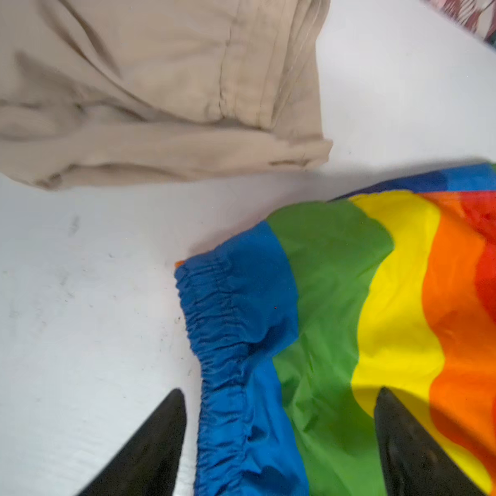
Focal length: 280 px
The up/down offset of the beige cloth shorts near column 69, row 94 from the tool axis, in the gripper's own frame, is 0.09 meters up.
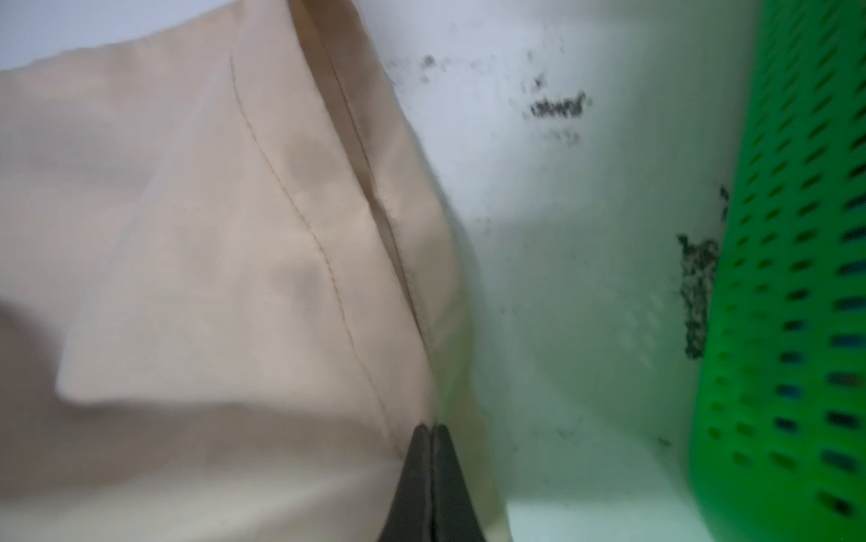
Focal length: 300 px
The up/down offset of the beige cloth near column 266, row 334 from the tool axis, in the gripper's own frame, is 0.02 meters up.
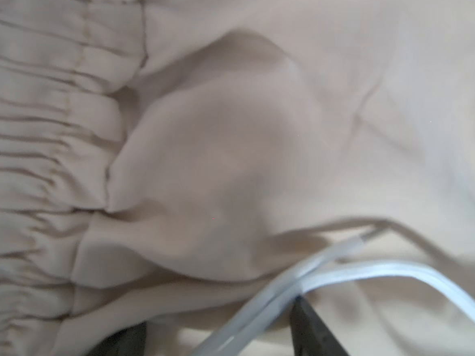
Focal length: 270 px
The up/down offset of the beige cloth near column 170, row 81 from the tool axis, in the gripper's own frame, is 0.07 meters up.
